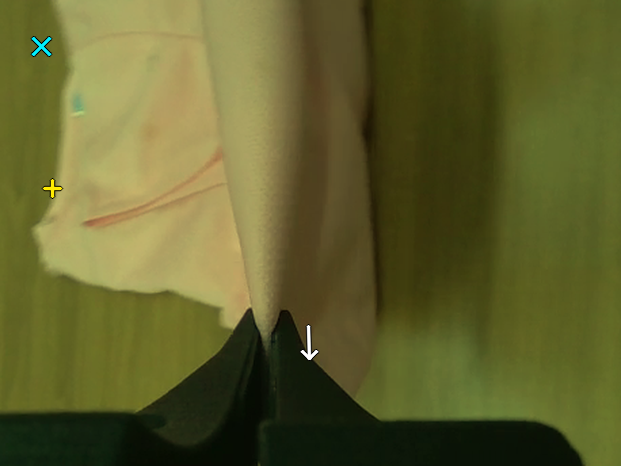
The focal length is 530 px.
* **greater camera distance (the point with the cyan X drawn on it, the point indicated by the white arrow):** the point with the cyan X drawn on it
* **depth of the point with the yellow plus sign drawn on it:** 15.4in
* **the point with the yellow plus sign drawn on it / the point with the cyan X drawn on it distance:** 4.4in
